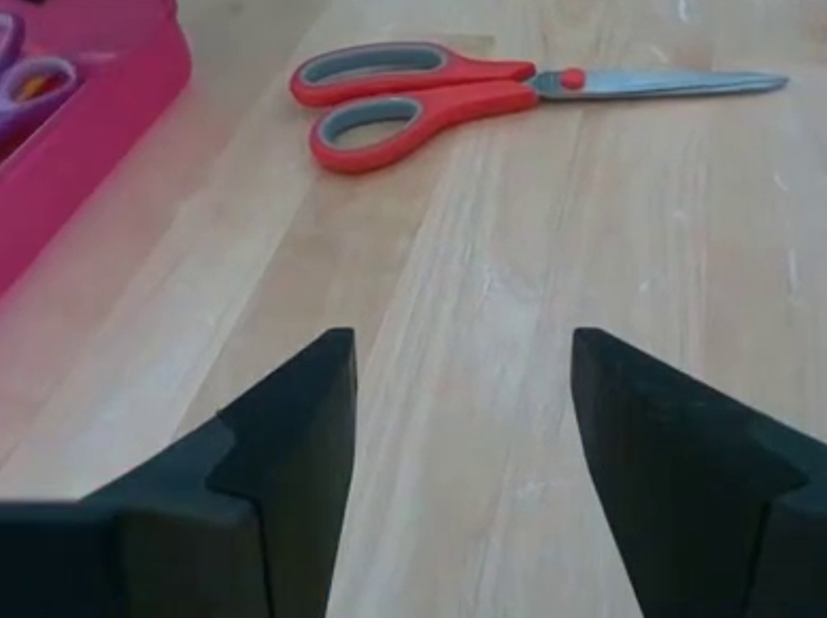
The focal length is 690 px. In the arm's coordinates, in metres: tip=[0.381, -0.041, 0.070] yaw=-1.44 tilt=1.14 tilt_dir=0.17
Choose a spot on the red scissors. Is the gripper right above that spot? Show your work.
Red scissors: pixel (411, 83)
Spot straight below the gripper: (482, 548)
Error right in the picture ~ -0.014 m
Error up in the picture ~ 0.181 m
Picture right, in the arm's axes = (cos(yaw), sin(yaw)) = (cos(-1.44), sin(-1.44)) = (0.130, -0.991)
Picture up, in the arm's axes = (-sin(yaw), cos(yaw)) = (0.991, 0.130)
Move = error right * picture right + error up * picture up = -0.014 * (0.130, -0.991) + 0.181 * (0.991, 0.130) = (0.178, 0.037) m
Target = tip + move = (0.381, -0.041) + (0.178, 0.037) = (0.559, -0.004) m
Distance to move = sqrt(0.178**2 + 0.037**2) = 0.182 m
Lined up (within 0.02 m)? 0.182 >= 0.02, so no
